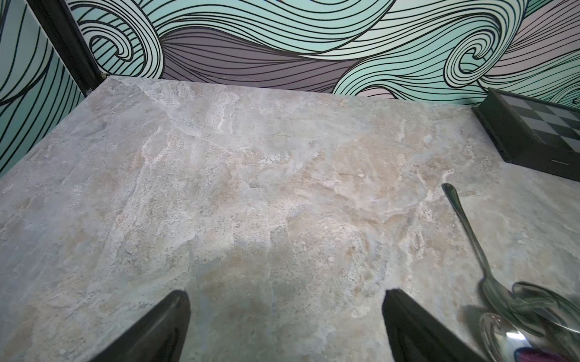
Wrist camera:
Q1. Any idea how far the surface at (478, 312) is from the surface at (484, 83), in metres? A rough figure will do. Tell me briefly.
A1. Roughly 0.48 metres in a straight line.

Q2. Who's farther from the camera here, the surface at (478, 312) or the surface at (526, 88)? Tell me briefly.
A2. I'd go with the surface at (526, 88).

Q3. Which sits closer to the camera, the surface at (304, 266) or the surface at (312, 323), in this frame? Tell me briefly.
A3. That's the surface at (312, 323).

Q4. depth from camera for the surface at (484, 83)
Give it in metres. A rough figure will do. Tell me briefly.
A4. The camera is 0.44 metres from the surface at (484, 83).

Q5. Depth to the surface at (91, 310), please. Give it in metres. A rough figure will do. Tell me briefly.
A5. I'd say 0.14 metres.

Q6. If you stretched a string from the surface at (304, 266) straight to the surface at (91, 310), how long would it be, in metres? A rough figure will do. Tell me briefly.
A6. They're about 0.16 metres apart.

